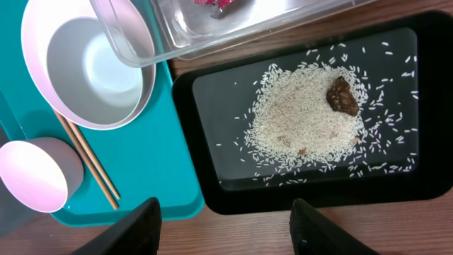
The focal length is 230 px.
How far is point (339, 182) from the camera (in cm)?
29.2
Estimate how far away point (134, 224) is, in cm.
7.0
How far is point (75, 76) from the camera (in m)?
0.293
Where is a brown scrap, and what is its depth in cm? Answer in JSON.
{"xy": [342, 95], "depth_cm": 25.2}
